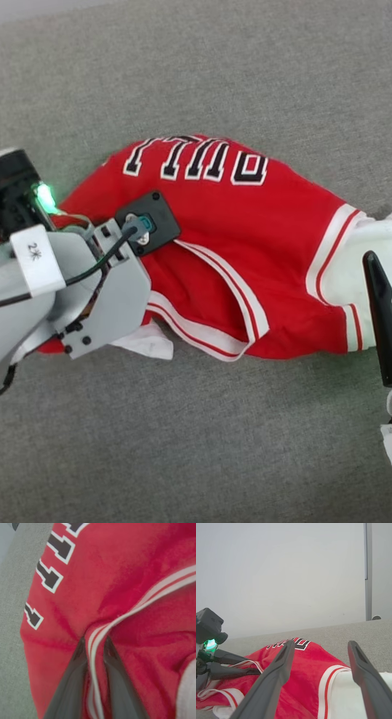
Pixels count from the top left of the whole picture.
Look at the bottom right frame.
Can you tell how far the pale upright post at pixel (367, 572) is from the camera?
Approximately 49.3 cm.

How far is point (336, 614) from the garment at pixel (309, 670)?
Approximately 44.0 cm.

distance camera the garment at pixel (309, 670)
Approximately 19.4 cm.

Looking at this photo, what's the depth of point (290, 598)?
Approximately 60.0 cm.

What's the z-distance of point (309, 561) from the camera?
Approximately 52.3 cm.

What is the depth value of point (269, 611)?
Approximately 64.4 cm.

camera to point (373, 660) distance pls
Approximately 23.6 cm.

